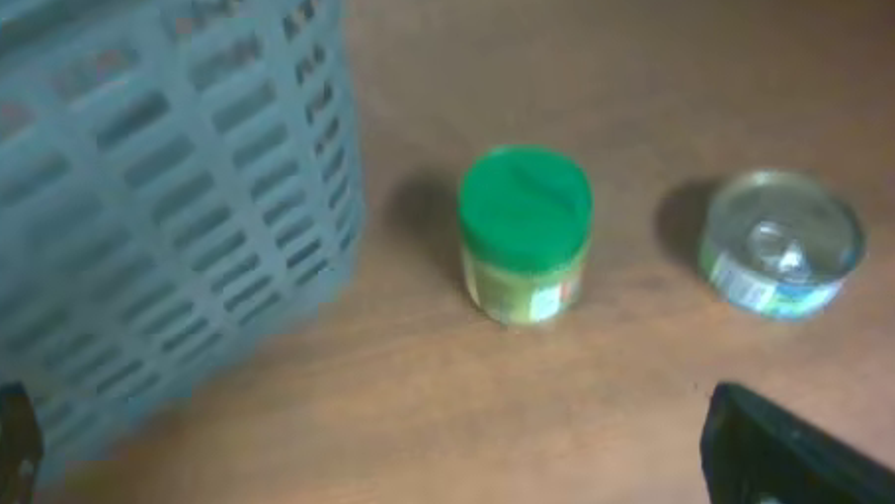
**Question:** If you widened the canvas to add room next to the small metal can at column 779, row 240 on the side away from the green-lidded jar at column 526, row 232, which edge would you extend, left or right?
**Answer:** Right.

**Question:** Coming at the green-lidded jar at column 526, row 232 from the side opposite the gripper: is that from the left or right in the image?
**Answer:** Right.

